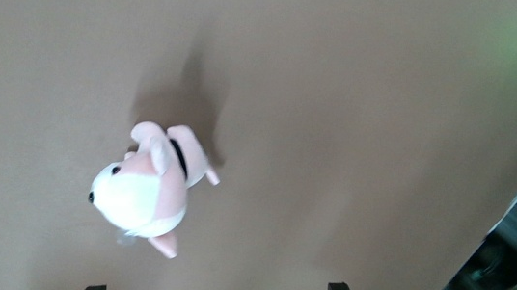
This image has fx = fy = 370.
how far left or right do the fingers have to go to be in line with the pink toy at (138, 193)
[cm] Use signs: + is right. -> -10.6
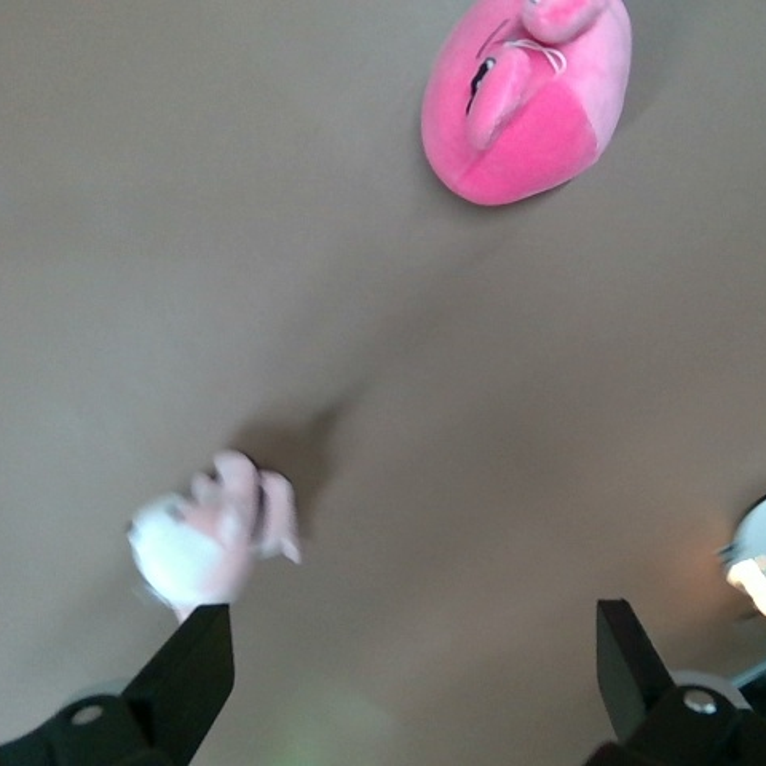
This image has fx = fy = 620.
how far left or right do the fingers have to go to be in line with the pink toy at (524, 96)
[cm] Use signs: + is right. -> 6.0
